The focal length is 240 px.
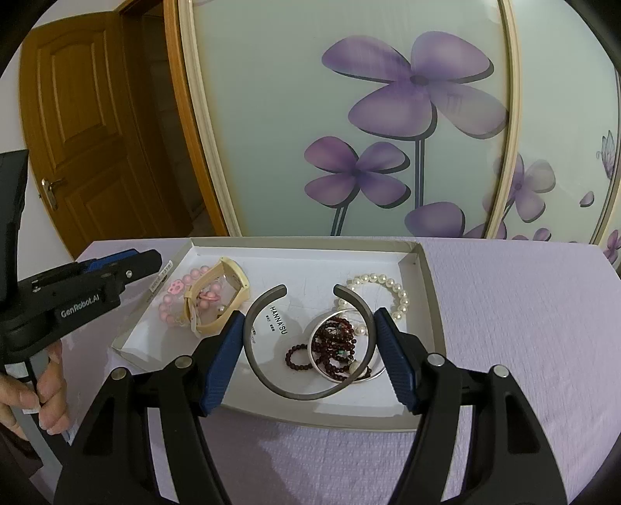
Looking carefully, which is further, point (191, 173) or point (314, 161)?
point (191, 173)

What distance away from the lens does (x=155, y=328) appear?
8.49 inches

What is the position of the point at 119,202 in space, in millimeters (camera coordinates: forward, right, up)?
(1090, -1160, 307)

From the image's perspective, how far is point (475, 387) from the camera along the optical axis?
59mm

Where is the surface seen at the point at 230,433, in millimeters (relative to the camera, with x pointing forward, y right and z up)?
(135, -60, -136)

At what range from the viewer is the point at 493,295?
0.657ft

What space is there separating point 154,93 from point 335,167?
69.18 inches

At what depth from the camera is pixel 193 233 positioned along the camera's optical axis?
1.890m

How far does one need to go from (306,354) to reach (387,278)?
111mm

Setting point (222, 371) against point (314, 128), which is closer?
point (222, 371)

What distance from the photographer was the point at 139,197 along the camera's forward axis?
1265mm

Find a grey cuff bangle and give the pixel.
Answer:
(272, 383)

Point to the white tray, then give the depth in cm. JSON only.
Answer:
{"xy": [421, 268], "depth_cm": 22.6}

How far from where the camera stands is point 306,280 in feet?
0.830

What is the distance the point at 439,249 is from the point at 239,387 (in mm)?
266

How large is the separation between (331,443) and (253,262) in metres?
0.215

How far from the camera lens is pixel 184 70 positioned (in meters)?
0.420

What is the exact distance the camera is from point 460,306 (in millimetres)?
200

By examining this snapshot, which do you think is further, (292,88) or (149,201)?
(149,201)
